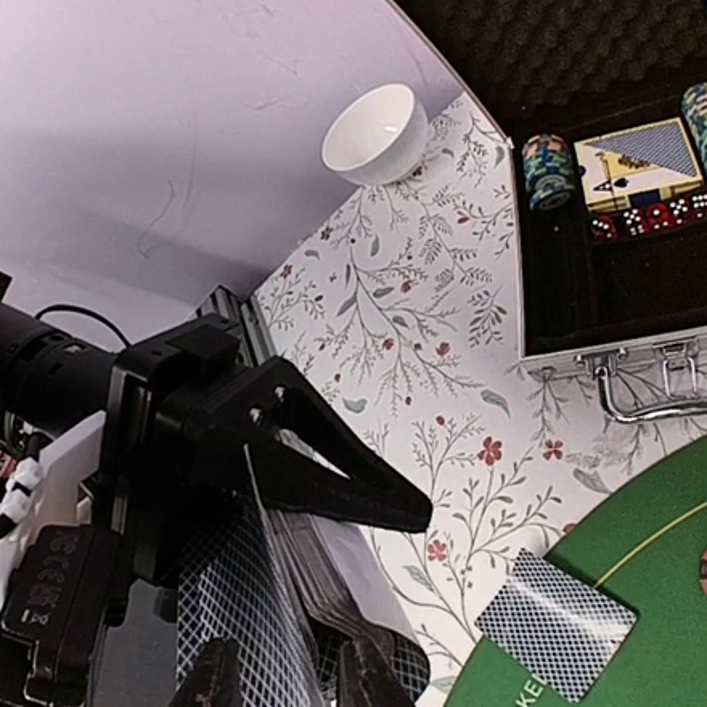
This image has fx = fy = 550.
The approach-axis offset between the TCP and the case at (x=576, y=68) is 33.3 centimetres.
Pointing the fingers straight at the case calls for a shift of 22.3 centimetres to the right and 16.0 centimetres up.
